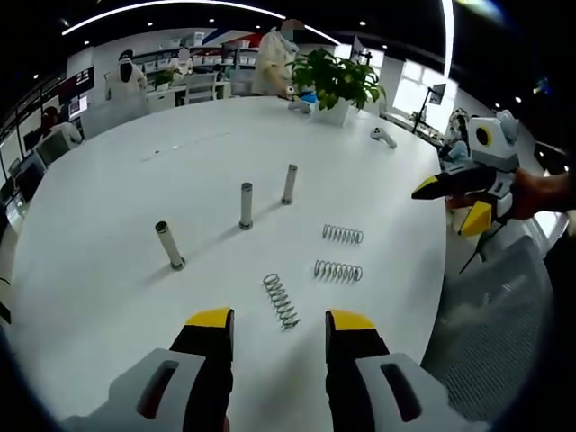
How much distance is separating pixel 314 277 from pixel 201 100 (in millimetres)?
3039

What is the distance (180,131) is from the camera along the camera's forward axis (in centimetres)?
45.8

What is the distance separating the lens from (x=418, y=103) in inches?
123.50

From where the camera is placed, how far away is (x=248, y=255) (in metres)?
0.20

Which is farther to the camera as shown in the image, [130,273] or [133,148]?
[133,148]

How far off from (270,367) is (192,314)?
83mm

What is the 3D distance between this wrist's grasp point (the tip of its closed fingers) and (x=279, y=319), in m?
0.05

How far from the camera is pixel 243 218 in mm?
217

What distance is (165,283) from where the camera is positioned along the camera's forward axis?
0.16m

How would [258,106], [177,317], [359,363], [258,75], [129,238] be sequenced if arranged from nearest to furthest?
[359,363] < [177,317] < [129,238] < [258,106] < [258,75]

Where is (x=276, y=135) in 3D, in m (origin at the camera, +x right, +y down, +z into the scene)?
(-0.017, -0.242, 0.484)

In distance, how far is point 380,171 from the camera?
0.42 meters

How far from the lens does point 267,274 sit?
0.19 metres

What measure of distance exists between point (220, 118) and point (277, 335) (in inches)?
26.69

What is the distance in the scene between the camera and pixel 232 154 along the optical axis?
1.202 ft

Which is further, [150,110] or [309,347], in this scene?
[150,110]

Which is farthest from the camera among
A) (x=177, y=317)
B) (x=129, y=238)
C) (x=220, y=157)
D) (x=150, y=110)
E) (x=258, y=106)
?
(x=150, y=110)

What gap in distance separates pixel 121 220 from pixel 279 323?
9.95 inches

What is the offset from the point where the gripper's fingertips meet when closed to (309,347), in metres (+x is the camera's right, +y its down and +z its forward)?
(0.019, 0.049, 0.023)

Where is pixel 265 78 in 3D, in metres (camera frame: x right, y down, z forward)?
(-0.125, -1.077, 1.112)

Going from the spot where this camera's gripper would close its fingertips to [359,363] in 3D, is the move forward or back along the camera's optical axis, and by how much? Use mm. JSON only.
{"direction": "back", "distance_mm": 59}

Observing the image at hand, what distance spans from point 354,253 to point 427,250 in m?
0.15

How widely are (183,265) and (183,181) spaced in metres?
0.17

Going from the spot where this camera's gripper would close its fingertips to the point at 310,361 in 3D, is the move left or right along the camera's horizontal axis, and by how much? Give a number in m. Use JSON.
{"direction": "right", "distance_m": 0.020}

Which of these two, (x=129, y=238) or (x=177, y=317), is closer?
(x=177, y=317)

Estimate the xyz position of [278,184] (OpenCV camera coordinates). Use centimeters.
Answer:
(-0.7, -6.5, 30.6)

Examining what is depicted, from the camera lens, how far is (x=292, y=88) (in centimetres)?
107.3
